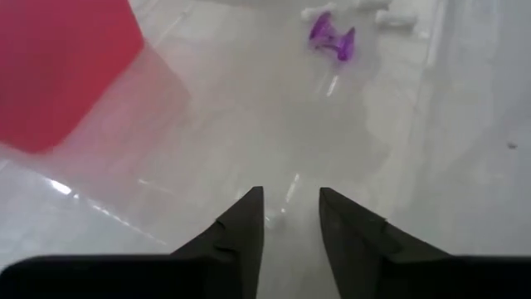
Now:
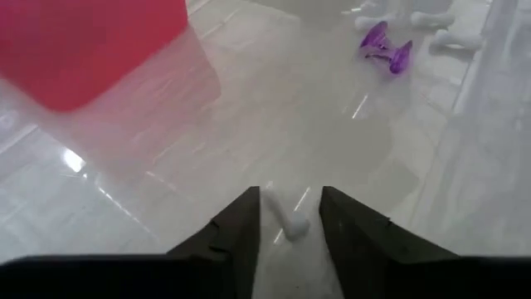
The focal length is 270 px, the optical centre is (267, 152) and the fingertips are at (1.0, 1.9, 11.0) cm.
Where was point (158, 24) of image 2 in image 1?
[117, 48]
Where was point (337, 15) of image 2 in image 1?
[284, 5]
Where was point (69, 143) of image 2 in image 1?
[54, 178]
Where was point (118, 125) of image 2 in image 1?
[98, 153]
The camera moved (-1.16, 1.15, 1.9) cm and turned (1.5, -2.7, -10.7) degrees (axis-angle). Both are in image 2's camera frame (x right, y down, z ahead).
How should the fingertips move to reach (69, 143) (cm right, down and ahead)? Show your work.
Match in image 1: (54, 178)
Lens distortion: small
Without the rotation = (54, 178) rotated by (-1.5, 2.7, 10.7) degrees = (72, 147)
Parallax in y = 147 - 143 = 4 px, too small to triangulate
Depth ≈ 13.1 cm
Right of the camera ≈ -9.8 cm
Down from the camera ≈ -0.4 cm
From the fingertips = (right, down, depth) - fingertips = (-9.8, -0.4, 13.1) - (1.0, 1.9, 11.0) = (-10.8, -2.3, 2.1) cm
Between the fingers? no
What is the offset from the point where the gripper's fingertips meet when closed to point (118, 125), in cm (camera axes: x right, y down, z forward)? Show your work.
Match in image 1: (98, 153)
Lens distortion: small
Without the rotation = (98, 153) rotated by (-1.5, 2.7, 10.7) degrees = (117, 131)
Parallax in y = 131 - 125 = 6 px, too small to triangulate
Depth ≈ 13.5 cm
Right of the camera ≈ -7.6 cm
Down from the camera ≈ -1.3 cm
From the fingertips = (right, down, depth) - fingertips = (-7.6, -1.3, 13.5) - (1.0, 1.9, 11.0) = (-8.6, -3.2, 2.5) cm
Between the fingers? no
